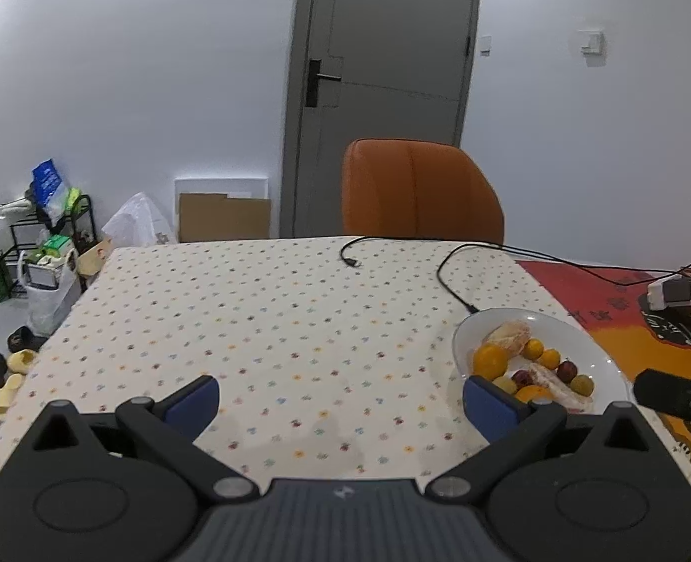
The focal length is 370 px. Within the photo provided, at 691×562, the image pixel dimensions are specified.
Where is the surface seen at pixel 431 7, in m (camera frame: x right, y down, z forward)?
(0.417, -1.320, 1.405)

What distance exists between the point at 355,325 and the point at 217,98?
1.486m

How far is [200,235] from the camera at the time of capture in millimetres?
1692

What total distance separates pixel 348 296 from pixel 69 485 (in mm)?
430

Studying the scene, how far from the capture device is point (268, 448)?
26.6 centimetres

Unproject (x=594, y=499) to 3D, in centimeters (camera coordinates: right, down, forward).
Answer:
(4.4, 3.8, 4.6)

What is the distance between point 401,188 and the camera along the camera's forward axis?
784 millimetres

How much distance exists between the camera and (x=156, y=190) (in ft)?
5.248

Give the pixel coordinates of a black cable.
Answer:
(473, 309)

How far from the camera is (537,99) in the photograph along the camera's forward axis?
1.161m

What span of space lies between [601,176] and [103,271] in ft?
4.166

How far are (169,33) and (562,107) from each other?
5.379 feet

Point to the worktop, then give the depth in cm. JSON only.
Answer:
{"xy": [272, 317], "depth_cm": 42.0}

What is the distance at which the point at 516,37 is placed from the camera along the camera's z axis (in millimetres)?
1197

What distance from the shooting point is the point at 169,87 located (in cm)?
138.6

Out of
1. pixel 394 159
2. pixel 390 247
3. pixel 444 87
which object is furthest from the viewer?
pixel 444 87

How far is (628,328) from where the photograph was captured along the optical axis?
48.1 cm

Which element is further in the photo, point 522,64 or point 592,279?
point 522,64
